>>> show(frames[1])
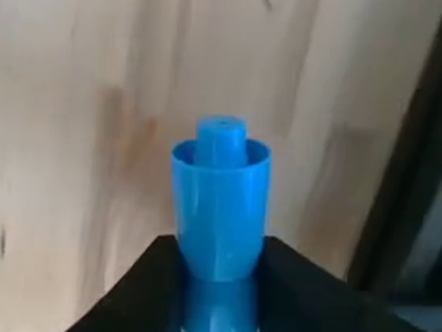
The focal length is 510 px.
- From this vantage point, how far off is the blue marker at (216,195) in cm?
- 8.9 centimeters.
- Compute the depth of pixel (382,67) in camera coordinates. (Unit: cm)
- 11.1 centimeters.
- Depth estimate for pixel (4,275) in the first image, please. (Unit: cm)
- 12.1 centimeters.
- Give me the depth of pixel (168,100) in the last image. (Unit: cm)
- 10.9 centimeters.
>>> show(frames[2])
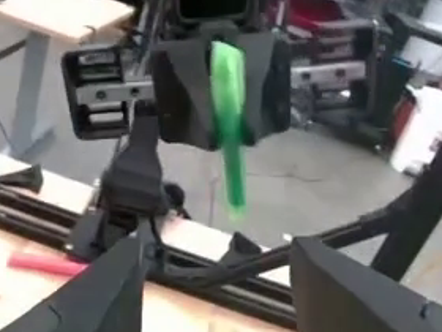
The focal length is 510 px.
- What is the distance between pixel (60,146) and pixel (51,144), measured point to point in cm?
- 5.0 centimeters.
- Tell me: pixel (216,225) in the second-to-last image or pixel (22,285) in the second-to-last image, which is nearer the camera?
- Pixel (216,225) in the second-to-last image.
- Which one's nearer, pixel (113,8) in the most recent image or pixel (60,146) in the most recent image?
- Pixel (113,8) in the most recent image.
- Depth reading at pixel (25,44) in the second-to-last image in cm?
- 10.0 centimeters.
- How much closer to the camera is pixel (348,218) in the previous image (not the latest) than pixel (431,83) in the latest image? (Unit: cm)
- 395.1 centimeters.
